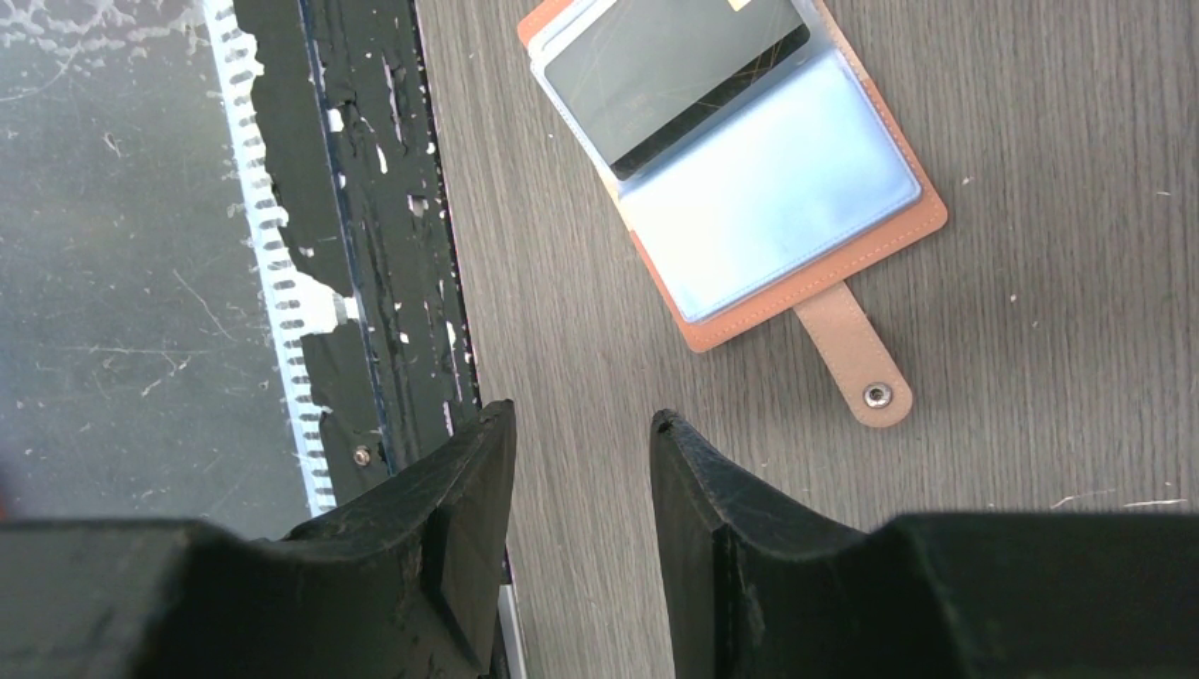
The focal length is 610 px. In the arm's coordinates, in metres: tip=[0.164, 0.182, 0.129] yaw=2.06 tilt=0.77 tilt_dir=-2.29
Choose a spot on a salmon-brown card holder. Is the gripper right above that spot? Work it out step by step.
Salmon-brown card holder: at (713, 92)
Spot straight below the gripper: (677, 345)
Error right in the picture: about 0.015 m
Error up in the picture: about 0.098 m
Picture right, in the arm's axes = (cos(yaw), sin(yaw)) = (cos(2.06), sin(2.06)) = (-0.470, 0.883)
Picture up, in the arm's axes = (-sin(yaw), cos(yaw)) = (-0.883, -0.470)
Move = error right * picture right + error up * picture up = 0.015 * (-0.470, 0.883) + 0.098 * (-0.883, -0.470) = (-0.094, -0.033) m
Target = tip + move = (0.164, 0.182) + (-0.094, -0.033) = (0.070, 0.149) m
Distance to move = sqrt((-0.094)^2 + (-0.033)^2) = 0.100 m
Lined up (within 0.02 m)? 0.100 >= 0.02, so no
